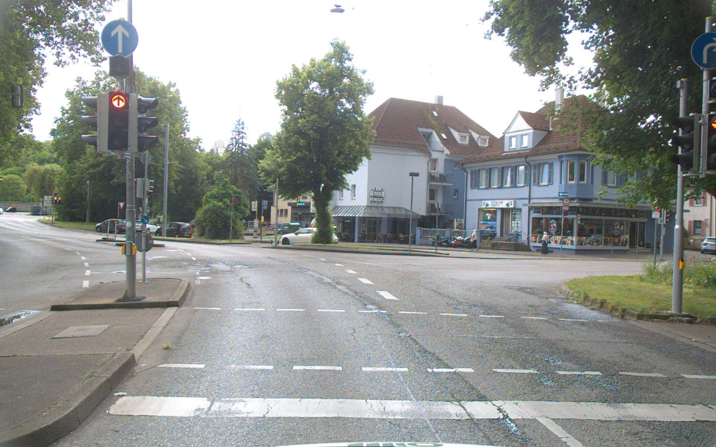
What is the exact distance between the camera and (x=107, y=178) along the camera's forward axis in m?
71.2

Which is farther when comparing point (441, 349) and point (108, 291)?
point (108, 291)

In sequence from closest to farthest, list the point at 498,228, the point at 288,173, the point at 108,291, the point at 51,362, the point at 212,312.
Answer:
the point at 51,362 < the point at 212,312 < the point at 108,291 < the point at 288,173 < the point at 498,228

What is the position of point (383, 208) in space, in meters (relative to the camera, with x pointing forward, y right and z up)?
(57.22, 1.84, 1.06)

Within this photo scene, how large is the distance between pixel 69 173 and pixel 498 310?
7981 centimetres

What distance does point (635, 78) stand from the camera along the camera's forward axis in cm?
1520

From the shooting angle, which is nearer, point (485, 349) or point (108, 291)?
point (485, 349)

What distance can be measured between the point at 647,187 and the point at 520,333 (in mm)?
7388

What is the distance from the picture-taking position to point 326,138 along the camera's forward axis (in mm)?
35867

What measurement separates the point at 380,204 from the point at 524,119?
1549cm

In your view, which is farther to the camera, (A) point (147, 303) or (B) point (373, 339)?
(A) point (147, 303)

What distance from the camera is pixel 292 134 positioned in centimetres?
3534

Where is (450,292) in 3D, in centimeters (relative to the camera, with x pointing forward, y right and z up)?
(1396, 202, -160)

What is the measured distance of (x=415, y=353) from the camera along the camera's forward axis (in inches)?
279

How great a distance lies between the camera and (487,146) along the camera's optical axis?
54761mm

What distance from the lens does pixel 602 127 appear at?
15.6 m

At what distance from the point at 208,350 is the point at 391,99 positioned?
58.5 meters

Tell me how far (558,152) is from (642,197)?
1180 inches

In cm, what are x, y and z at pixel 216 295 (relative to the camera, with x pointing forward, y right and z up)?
(1201, -293, -144)

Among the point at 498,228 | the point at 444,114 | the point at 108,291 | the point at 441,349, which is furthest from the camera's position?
the point at 444,114

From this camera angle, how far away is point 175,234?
172ft

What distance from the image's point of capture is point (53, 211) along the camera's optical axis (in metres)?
79.6

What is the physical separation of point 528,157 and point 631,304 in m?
37.9
